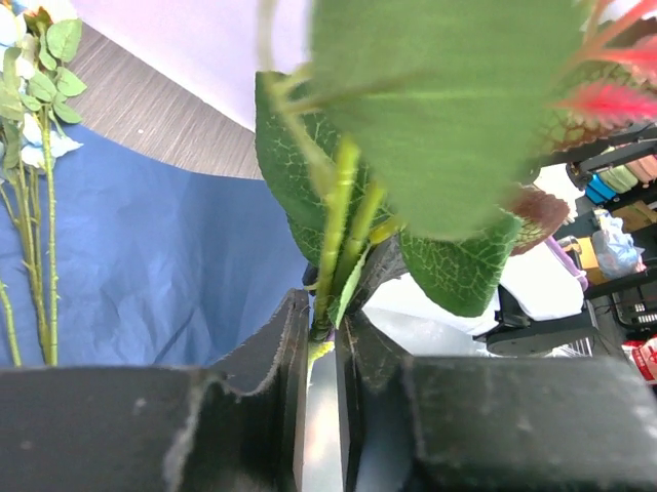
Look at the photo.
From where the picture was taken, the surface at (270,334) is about 3.9 in away.
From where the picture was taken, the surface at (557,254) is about 14.9 in away.
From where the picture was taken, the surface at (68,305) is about 15.4 in away.
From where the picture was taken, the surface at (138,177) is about 18.9 in away.
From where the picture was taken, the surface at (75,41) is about 18.2 in away.
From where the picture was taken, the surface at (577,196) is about 45.2 in away.
